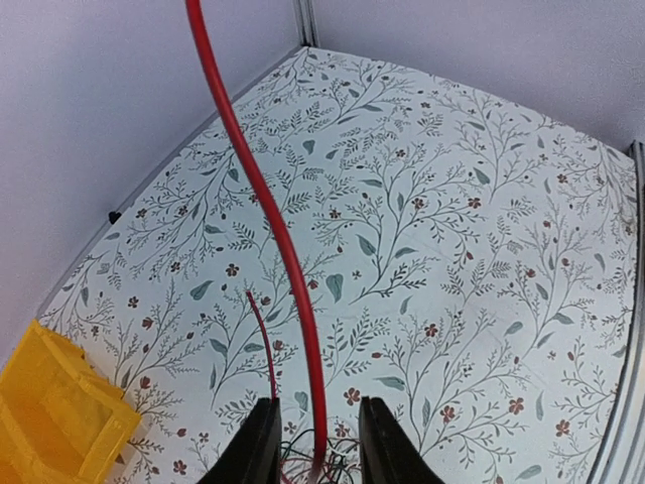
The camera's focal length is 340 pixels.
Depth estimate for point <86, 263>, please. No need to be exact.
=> 44 cm.
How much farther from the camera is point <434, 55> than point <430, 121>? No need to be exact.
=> 9 cm.
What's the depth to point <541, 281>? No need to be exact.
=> 34 cm.
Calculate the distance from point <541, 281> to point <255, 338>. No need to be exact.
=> 33 cm.
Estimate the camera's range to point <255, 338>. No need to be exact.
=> 35 cm.
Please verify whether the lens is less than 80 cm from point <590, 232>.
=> Yes.
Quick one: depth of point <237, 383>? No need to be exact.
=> 33 cm.
